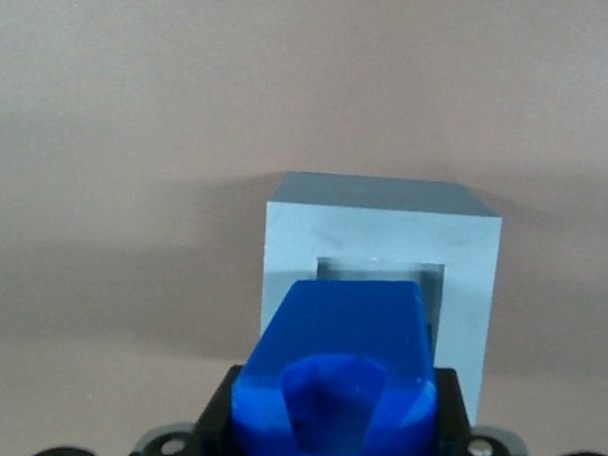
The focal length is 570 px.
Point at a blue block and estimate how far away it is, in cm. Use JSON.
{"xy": [335, 388], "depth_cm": 14.1}
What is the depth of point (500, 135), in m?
0.297
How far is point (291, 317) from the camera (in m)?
0.167
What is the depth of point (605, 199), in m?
0.309
